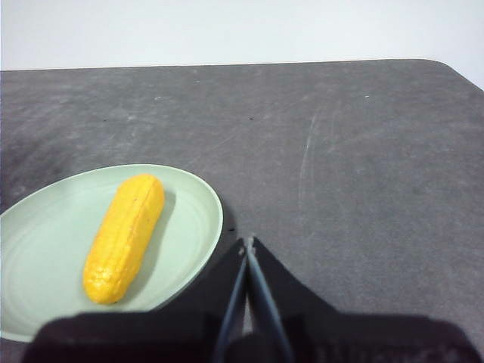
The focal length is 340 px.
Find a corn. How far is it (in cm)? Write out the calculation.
Position in the image: (115, 257)
Edge pixels: (99, 229), (146, 247)
Apparent size = sqrt((146 - 99)^2 + (247 - 229)^2) = 50 px
Physical size: about 3.8 cm
Depth = focal length * physical size / apparent size = 340 * 3.8 / 50 = 25.8 cm
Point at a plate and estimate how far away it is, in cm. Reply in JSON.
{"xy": [49, 230], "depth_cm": 31.4}
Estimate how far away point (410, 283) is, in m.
0.26
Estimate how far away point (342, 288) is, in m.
0.25
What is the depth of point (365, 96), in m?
0.56
